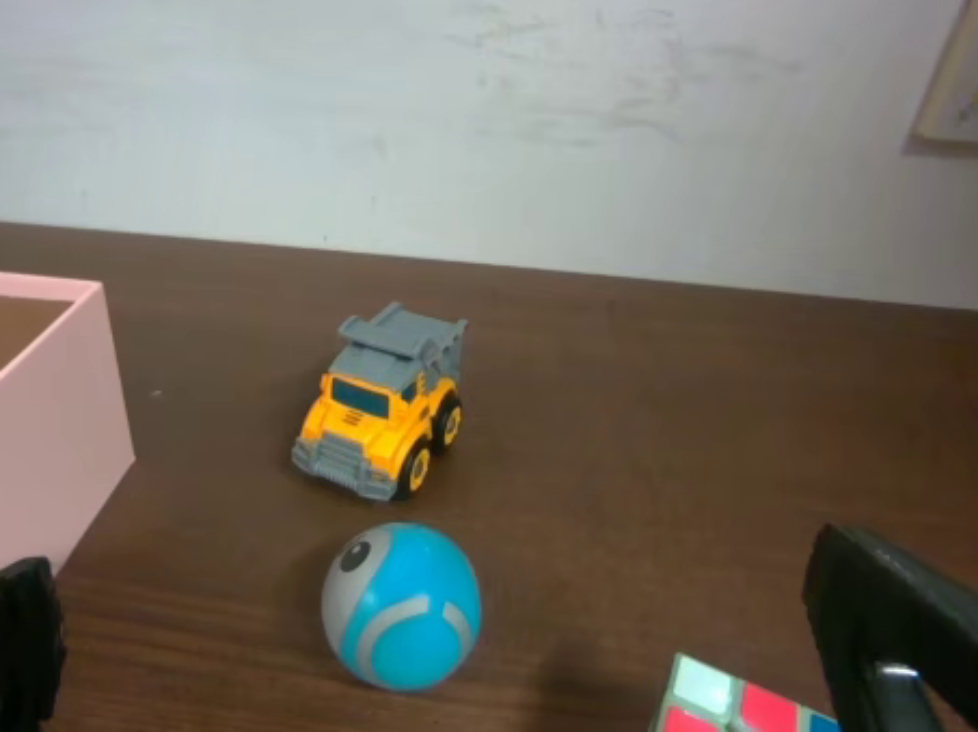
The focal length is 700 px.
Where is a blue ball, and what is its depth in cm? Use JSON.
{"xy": [402, 601], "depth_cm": 23.7}
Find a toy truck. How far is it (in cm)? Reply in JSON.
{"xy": [385, 419], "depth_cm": 33.7}
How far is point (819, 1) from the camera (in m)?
0.49
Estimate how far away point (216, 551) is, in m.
0.32
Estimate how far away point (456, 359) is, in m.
0.39
